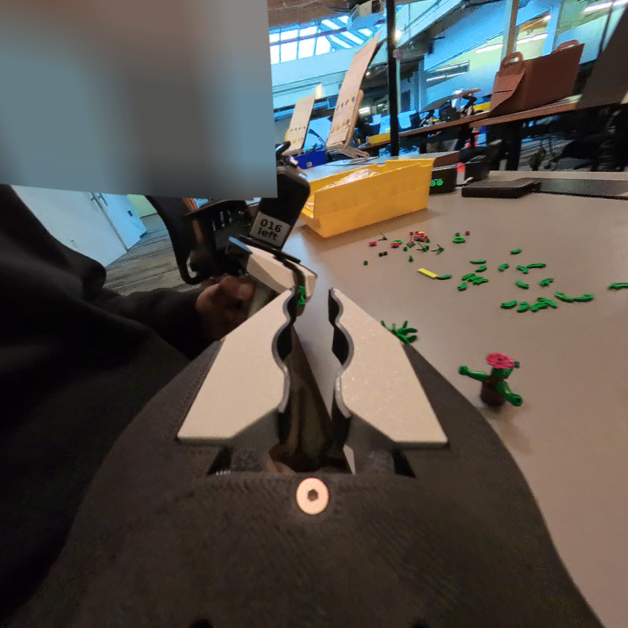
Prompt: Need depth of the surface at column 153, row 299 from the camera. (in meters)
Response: 0.310

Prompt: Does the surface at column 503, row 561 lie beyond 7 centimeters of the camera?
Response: nope

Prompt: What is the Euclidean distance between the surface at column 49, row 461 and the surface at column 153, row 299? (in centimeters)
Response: 19.0

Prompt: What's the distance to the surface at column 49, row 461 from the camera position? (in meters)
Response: 0.155

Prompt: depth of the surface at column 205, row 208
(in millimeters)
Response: 1009

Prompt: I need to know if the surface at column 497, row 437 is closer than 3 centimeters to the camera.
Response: nope

